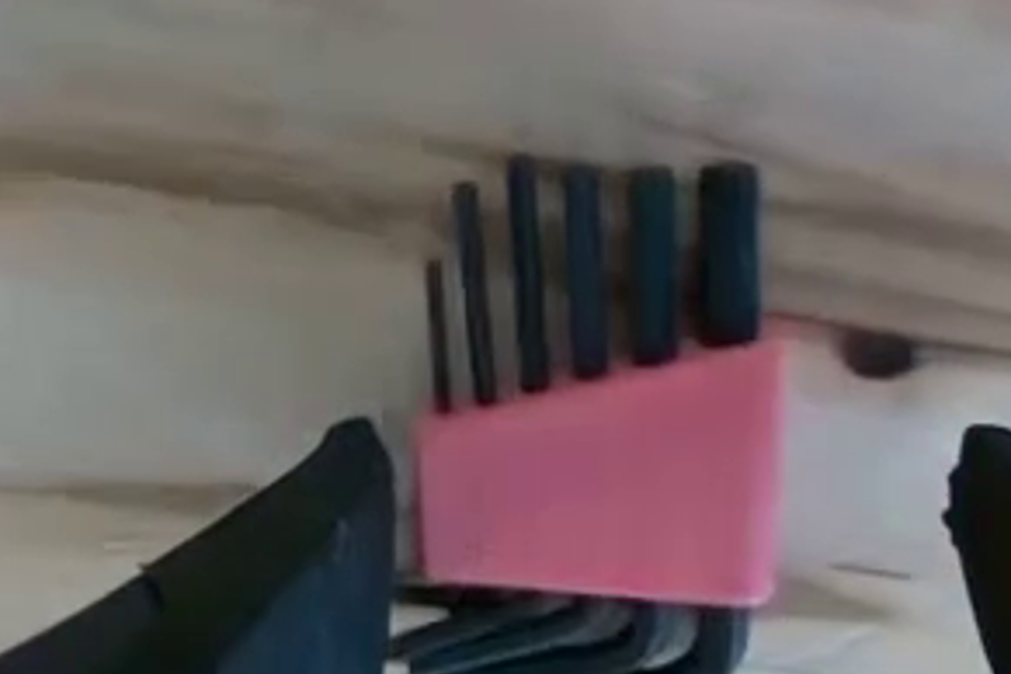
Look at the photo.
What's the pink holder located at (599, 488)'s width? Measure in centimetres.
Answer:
2.2
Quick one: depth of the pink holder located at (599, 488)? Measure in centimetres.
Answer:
11.0
